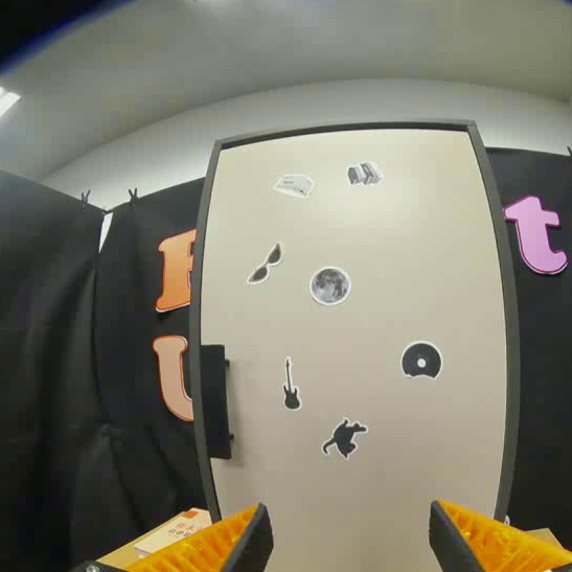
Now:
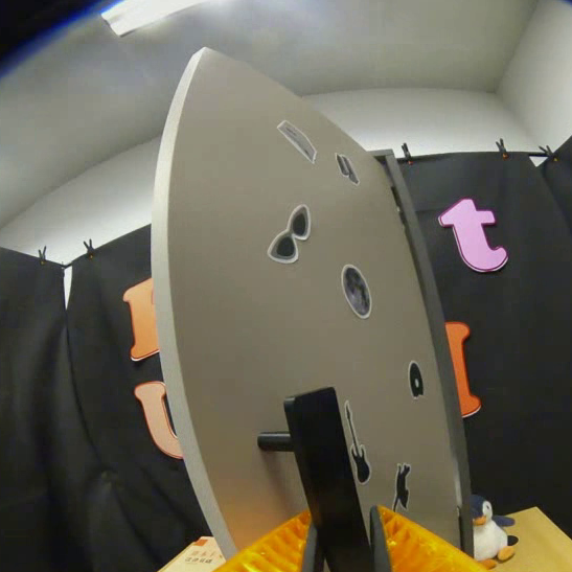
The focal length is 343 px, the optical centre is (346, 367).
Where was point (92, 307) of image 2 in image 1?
[125, 255]
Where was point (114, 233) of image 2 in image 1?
[161, 185]
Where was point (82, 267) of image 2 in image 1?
[122, 214]
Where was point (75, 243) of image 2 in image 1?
[121, 190]
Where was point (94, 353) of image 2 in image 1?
[118, 302]
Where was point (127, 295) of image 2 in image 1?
[163, 245]
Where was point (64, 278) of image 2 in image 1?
[102, 223]
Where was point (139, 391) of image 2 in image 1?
[158, 344]
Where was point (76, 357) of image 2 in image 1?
[102, 299]
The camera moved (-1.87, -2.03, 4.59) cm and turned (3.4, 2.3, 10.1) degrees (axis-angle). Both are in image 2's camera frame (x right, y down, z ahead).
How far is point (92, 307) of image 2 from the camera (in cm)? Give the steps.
Same point in image 1: (125, 255)
Lens distortion: too large to triangulate
Estimated depth ~ 96.3 cm
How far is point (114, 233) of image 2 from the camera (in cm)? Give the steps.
Same point in image 1: (161, 185)
Lens distortion: too large to triangulate
Estimated depth ~ 98.3 cm
